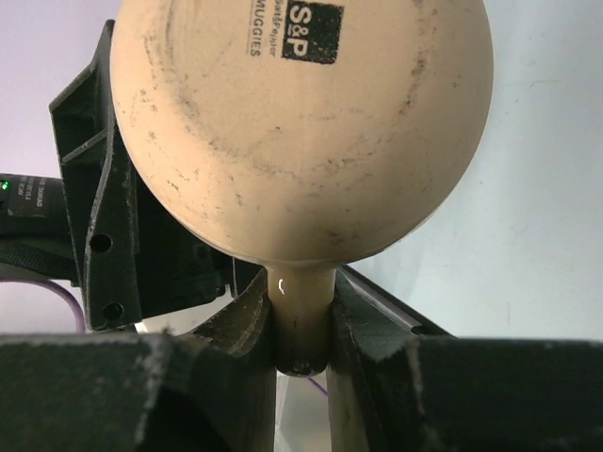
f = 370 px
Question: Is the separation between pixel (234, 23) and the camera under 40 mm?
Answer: no

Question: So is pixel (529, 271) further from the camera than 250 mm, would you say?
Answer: yes

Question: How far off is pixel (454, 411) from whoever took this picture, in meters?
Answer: Estimated at 0.03 m.

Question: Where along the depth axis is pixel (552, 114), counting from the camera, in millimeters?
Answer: It's roughly 368 mm from the lens.

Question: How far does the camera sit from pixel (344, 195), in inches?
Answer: 3 in.

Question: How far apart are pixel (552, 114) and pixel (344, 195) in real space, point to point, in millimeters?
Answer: It's about 393 mm.

